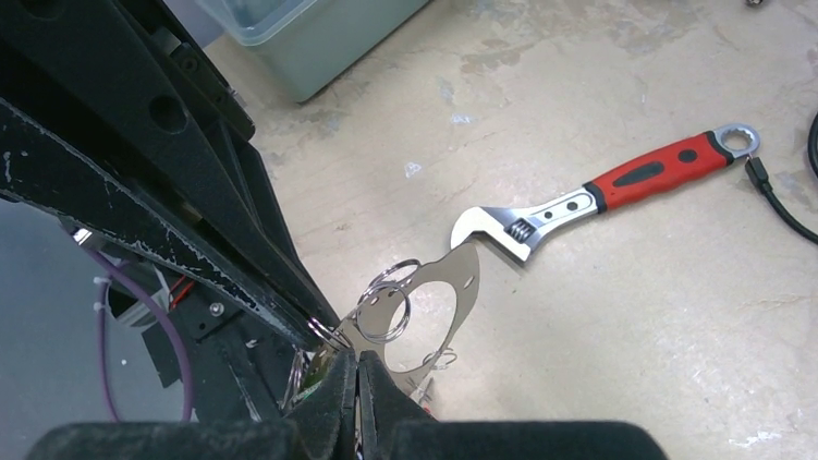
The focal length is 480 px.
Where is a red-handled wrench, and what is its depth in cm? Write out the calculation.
Pixel: (681, 162)
Opposite edges: (491, 237), (753, 152)
Span in the image = √((753 − 491)² + (237 − 152)²) = 275 px
Physical span ≈ 21.5 cm
Distance = focal length × physical span ÷ span in the image = 480 × 21.5 ÷ 275 = 37.5 cm
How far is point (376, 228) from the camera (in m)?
0.446
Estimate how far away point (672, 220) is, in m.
0.375
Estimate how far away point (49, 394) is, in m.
0.473
